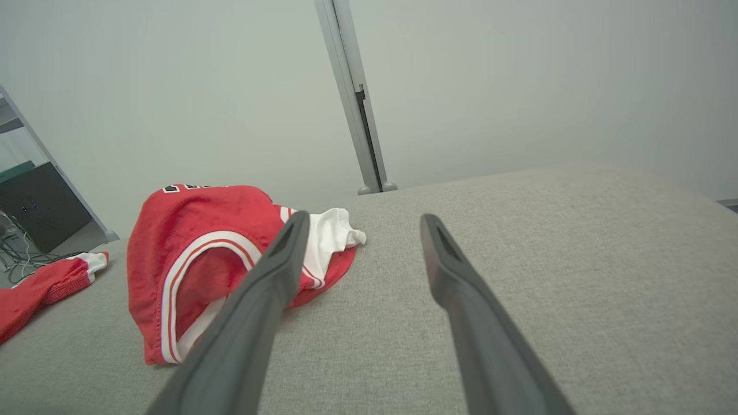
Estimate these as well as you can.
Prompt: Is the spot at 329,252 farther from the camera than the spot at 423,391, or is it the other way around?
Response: the spot at 329,252

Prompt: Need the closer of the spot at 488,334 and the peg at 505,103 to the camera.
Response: not found

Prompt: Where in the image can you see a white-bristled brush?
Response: no white-bristled brush in view

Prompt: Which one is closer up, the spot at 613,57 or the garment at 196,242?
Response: the garment at 196,242

